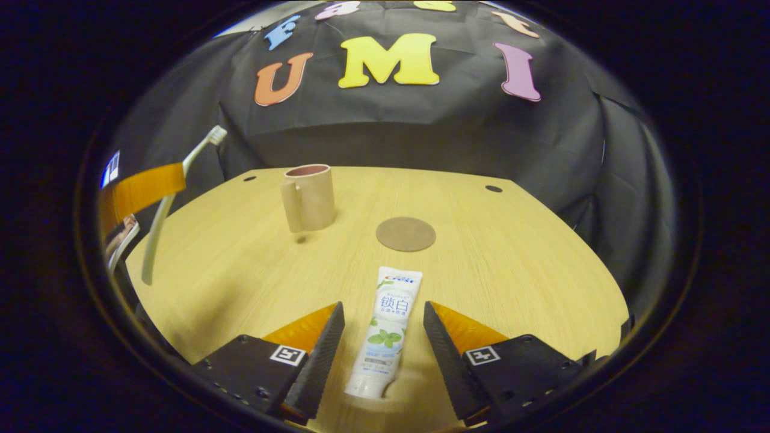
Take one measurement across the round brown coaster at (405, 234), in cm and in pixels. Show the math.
True size ≈ 9.6 cm
Edge pixels: (376, 234), (435, 234)
Apparent size = 435 − 376 = 59 px
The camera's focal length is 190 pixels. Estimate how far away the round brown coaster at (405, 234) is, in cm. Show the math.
Depth = focal length × true size / apparent size = 190 × 9.6 / 59 = 30.9 cm
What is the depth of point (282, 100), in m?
0.523
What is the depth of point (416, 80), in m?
0.453
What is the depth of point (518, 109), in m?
0.408
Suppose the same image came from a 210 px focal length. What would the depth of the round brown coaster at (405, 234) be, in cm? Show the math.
Depth = focal length × true size / apparent size = 210 × 9.6 / 59 = 34.2 cm
